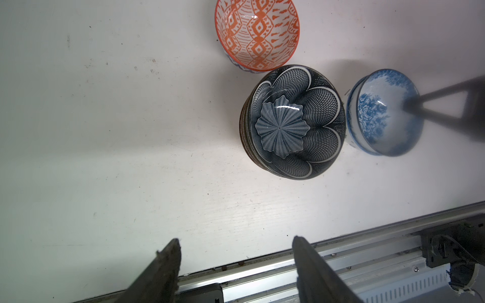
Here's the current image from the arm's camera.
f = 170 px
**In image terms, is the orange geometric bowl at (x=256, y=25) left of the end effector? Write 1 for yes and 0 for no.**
0

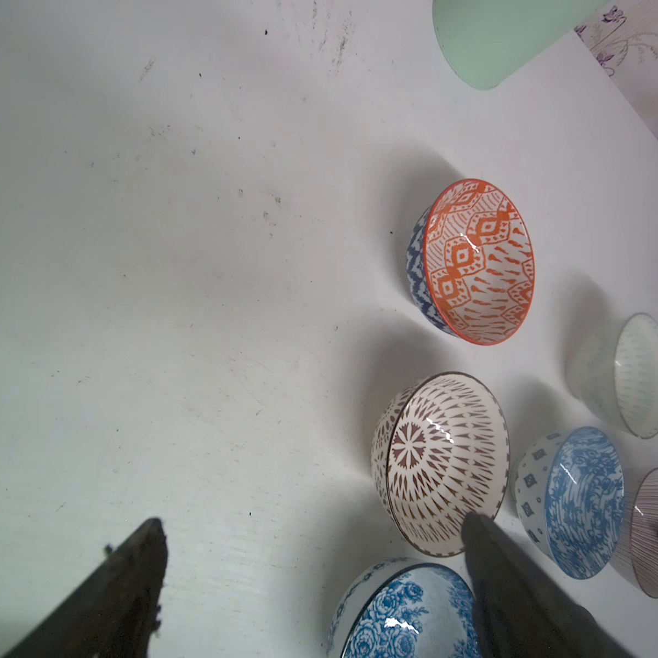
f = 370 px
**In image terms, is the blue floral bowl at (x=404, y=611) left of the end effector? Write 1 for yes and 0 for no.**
0

